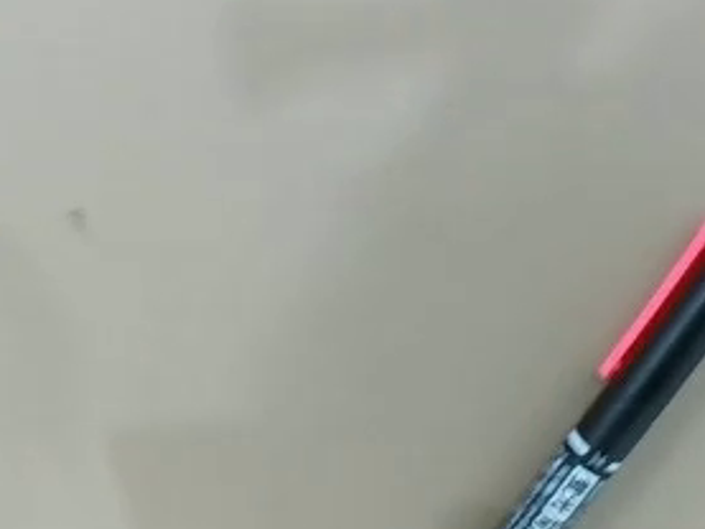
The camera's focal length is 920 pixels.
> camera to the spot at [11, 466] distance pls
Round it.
About 7 inches.
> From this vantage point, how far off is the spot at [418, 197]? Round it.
About 6 inches.
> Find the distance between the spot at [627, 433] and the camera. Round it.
About 6 inches.
